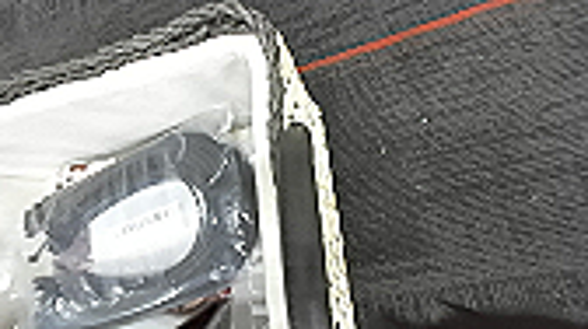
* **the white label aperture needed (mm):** 76
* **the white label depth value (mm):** 288
